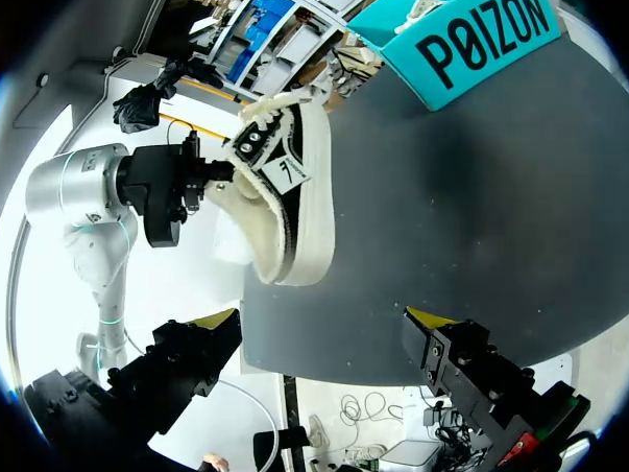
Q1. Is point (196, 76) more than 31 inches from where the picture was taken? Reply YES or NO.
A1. YES.

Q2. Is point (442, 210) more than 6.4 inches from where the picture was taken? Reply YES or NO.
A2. YES.

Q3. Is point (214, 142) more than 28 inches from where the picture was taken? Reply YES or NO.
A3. YES.

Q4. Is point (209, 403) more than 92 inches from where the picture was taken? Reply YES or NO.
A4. NO.

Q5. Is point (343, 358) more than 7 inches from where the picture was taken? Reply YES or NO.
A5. YES.

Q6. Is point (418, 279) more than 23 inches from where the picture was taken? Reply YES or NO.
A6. NO.

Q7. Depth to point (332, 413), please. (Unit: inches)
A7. 45.7 inches.

